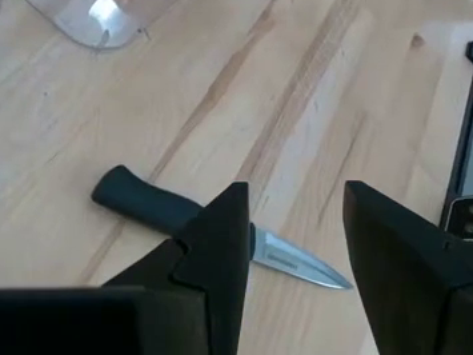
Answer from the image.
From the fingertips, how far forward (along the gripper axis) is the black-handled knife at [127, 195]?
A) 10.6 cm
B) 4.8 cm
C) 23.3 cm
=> A) 10.6 cm
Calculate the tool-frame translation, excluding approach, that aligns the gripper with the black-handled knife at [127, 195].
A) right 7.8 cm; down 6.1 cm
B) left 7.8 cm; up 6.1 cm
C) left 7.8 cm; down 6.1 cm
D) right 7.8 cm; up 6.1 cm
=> C) left 7.8 cm; down 6.1 cm
